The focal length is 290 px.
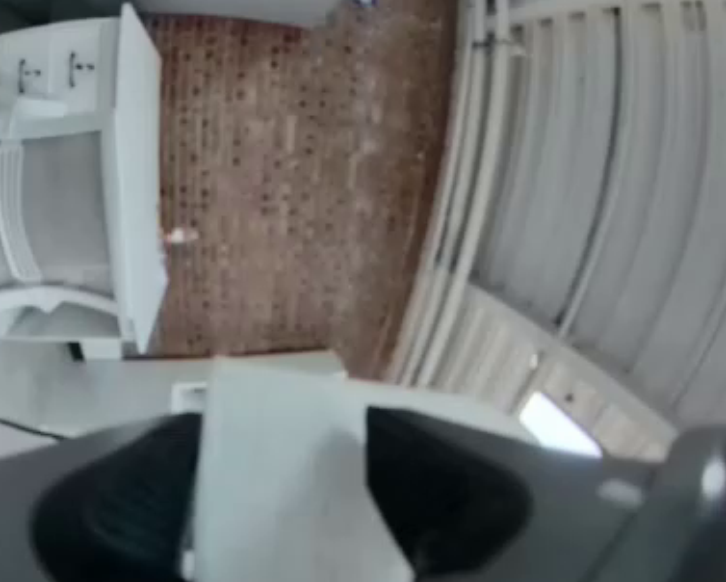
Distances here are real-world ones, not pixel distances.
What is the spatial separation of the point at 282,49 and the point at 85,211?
1389 millimetres

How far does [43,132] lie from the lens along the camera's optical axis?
11.70 inches

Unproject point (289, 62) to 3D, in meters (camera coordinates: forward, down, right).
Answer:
(1.251, -1.222, -0.325)

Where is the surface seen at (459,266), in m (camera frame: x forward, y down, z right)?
(1.869, -0.146, 0.610)

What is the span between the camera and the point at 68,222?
39.9 centimetres

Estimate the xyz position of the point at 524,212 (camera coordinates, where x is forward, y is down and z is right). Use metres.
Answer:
(1.837, -0.482, 1.070)

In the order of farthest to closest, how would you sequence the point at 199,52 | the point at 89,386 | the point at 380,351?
the point at 380,351
the point at 89,386
the point at 199,52

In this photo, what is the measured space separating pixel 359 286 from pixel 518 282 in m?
1.078

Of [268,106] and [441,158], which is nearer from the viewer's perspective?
[268,106]

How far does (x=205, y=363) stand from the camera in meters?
1.707

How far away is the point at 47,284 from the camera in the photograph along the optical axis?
1.426 ft

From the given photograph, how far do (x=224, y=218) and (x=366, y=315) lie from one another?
50.05 inches

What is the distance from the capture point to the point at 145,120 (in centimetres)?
78.8

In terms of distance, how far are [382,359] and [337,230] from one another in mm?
1283

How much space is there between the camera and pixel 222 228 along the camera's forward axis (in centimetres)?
147.9

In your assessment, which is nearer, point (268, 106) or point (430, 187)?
point (268, 106)

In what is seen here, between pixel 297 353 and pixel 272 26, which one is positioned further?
pixel 297 353

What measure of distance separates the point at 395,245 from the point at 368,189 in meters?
0.465

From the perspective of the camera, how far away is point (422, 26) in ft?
4.827

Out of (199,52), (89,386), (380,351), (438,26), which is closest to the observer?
(199,52)

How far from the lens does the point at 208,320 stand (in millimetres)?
1689

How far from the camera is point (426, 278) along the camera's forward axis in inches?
84.70

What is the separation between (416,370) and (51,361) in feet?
8.370
